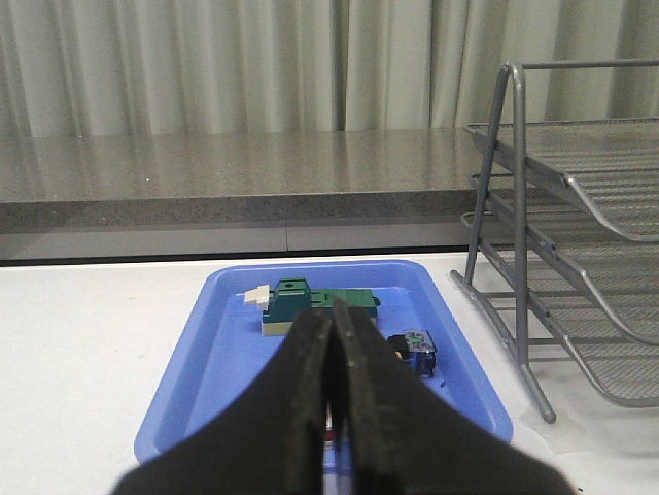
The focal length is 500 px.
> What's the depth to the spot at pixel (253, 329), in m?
0.543m
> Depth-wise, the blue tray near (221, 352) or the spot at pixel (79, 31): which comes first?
the blue tray near (221, 352)
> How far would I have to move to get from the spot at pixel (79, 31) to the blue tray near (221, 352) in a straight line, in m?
0.949m
